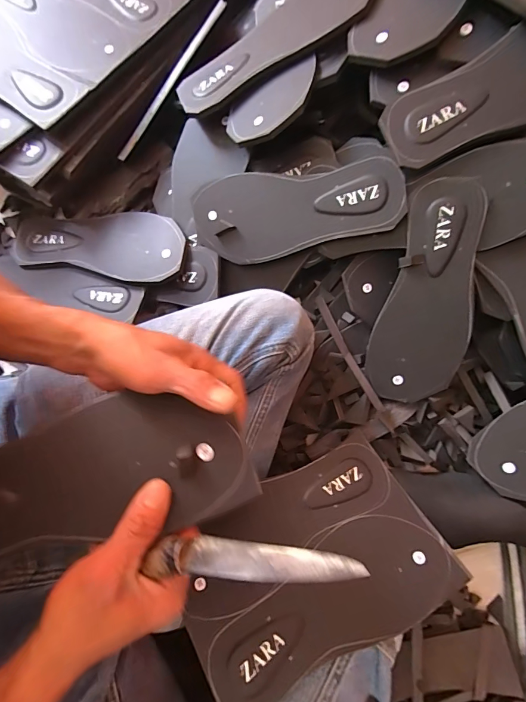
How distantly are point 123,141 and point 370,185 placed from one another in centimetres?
32.4

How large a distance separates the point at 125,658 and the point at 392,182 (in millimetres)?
530

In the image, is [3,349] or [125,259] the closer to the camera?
[3,349]

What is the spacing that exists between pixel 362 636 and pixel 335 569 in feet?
0.767

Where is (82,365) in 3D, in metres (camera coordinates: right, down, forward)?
(-0.134, 0.011, 0.269)

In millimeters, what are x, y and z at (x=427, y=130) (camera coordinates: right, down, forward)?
(167, -224, 368)

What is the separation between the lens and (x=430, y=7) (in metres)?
0.369

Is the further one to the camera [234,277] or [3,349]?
[234,277]

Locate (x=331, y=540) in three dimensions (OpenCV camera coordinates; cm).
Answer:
(7.1, 19.6, 37.6)

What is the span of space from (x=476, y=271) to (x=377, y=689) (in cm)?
43.1

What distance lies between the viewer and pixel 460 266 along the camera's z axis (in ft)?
1.264

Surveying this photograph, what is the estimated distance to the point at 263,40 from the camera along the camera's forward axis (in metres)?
0.432

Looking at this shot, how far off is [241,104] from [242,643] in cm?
57.6

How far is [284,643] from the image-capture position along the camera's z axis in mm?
335

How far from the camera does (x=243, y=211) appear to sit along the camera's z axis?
444 mm

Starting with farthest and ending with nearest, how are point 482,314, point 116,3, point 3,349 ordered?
1. point 116,3
2. point 482,314
3. point 3,349

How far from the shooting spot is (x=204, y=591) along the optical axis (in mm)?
357

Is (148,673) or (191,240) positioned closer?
(148,673)

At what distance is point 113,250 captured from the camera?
1.598ft

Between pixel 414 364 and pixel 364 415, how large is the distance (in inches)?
3.31

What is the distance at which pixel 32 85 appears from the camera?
455 millimetres

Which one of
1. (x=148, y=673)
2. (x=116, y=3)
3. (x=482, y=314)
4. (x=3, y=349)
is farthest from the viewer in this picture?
(x=116, y=3)

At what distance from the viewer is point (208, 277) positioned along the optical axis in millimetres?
456
